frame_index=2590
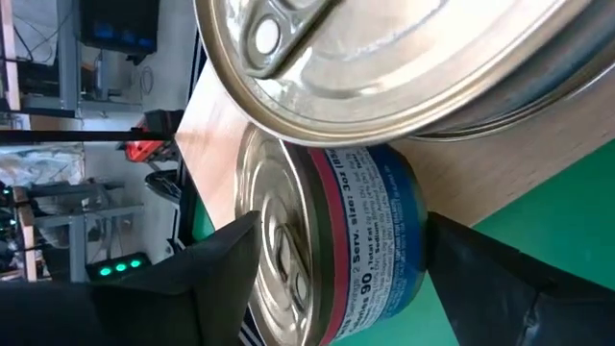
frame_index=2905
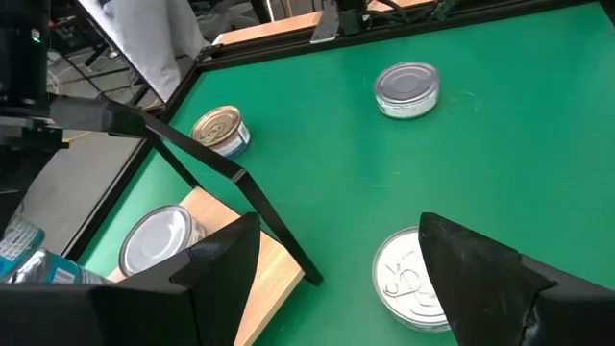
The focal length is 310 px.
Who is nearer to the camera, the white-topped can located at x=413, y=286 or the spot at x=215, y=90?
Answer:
The white-topped can located at x=413, y=286
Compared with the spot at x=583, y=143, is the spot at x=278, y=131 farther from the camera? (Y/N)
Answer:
Y
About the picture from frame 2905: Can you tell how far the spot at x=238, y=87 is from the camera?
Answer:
0.61 m
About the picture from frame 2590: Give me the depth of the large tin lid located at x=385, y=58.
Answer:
0.05 m
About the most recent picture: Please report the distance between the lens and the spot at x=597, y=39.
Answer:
0.40 m
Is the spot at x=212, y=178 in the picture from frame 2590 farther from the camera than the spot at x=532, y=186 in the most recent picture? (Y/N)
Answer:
N
